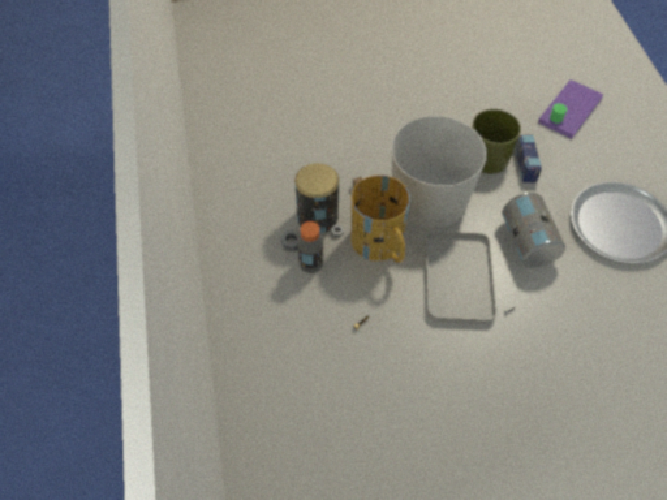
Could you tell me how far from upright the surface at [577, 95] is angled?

90°

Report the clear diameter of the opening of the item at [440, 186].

6 in

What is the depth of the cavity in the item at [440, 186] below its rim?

5 in

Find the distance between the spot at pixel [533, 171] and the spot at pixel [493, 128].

5 in

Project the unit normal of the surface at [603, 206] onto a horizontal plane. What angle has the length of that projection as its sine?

0°

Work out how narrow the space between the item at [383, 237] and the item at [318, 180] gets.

1 in

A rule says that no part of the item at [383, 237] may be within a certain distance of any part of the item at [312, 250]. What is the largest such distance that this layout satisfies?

2 in

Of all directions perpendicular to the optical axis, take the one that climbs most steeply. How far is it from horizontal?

34°

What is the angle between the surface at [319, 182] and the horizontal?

0°

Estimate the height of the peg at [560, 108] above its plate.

1 in

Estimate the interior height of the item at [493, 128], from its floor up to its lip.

3 in

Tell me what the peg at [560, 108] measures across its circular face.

1 in

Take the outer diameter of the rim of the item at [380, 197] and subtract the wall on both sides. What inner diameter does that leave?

4 in

